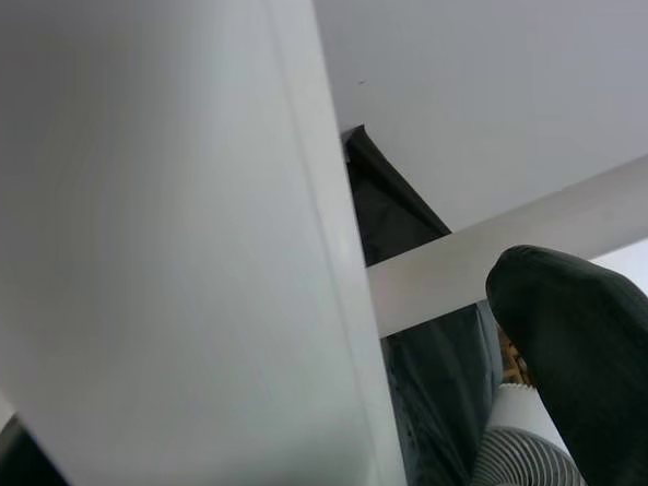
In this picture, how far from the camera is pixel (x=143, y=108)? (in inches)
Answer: About 2.0 inches
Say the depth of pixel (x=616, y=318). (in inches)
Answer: About 2.5 inches
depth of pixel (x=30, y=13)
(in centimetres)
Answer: About 4.8 centimetres
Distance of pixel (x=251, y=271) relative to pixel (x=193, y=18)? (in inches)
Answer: About 1.3 inches
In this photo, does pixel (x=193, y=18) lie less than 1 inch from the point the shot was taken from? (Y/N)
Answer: N
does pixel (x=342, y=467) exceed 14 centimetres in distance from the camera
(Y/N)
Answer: N
